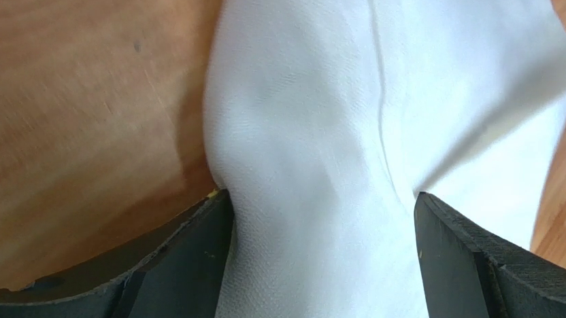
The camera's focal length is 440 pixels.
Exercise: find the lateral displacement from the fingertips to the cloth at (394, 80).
right 32 mm

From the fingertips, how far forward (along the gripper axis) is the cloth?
70 mm

